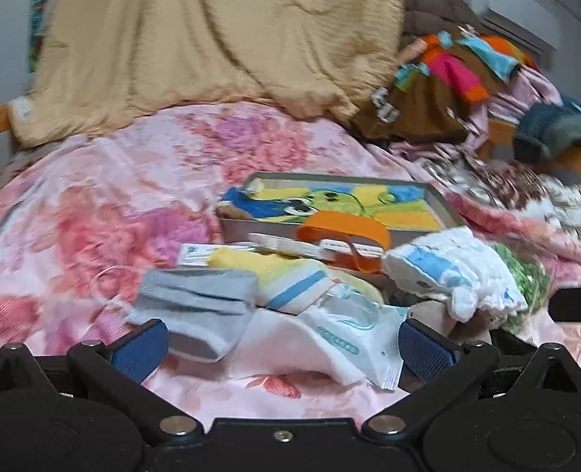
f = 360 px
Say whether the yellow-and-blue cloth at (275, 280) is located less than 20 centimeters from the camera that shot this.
No.
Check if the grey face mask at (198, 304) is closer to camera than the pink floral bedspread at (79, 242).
Yes.
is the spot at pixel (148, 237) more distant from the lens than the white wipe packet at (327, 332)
Yes.
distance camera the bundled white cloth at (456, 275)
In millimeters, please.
The bundled white cloth at (456, 275) appears at a camera distance of 269 millimeters.
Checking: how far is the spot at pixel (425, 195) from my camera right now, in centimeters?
The spot at pixel (425, 195) sits 65.9 centimeters from the camera.
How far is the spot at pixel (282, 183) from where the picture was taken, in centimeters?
The spot at pixel (282, 183) is at a depth of 69.8 centimeters.
